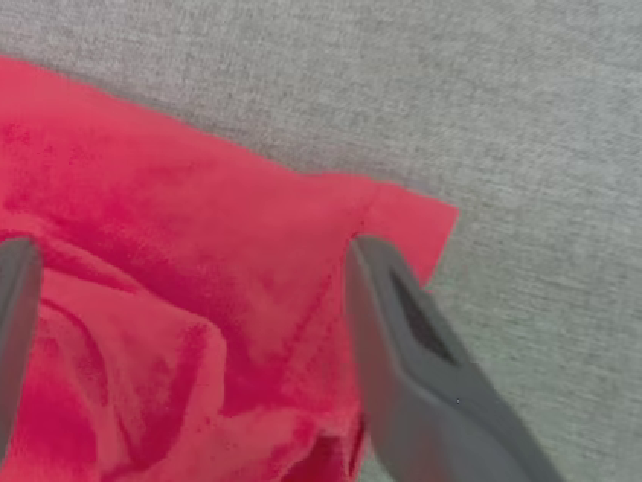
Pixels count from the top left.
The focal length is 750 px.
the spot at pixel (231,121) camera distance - 18cm
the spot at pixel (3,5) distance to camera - 18cm
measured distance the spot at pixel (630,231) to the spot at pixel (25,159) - 14cm
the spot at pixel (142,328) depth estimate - 16cm
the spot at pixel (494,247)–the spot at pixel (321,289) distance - 4cm
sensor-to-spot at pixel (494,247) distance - 18cm
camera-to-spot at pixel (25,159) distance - 16cm
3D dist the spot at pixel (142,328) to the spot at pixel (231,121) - 5cm
